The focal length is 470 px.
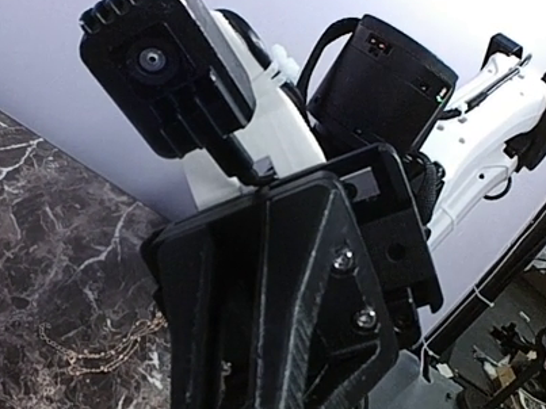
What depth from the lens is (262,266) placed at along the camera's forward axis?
11.7cm

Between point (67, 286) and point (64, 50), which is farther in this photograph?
point (64, 50)

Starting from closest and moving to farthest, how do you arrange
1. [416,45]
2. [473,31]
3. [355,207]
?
[355,207] → [416,45] → [473,31]

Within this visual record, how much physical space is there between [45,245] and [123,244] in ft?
0.348

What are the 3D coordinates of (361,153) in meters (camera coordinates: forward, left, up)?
(0.153, -0.029, 0.017)

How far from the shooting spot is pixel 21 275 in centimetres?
38.6

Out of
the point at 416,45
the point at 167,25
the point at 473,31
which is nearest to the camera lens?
the point at 167,25

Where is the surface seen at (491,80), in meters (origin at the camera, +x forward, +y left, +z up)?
(0.358, -0.186, 0.106)

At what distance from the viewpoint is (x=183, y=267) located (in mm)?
132

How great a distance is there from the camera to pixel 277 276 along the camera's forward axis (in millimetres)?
113

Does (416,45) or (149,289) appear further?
(149,289)

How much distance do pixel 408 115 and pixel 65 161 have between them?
0.528m

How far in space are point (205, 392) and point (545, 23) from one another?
2.268 ft

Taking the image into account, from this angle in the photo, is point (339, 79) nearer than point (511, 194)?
Yes

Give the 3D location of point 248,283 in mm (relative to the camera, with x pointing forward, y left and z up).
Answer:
(126, 7, -22)

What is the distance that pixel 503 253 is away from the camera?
2.186 feet

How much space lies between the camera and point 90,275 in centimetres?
44.8

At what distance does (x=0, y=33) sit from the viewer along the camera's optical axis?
648 millimetres

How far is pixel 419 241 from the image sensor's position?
15.8 centimetres

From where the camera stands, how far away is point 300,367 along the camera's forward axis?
0.098m

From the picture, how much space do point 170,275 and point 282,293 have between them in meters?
0.041

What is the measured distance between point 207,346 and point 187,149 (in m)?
0.059

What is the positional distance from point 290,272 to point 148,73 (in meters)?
0.067
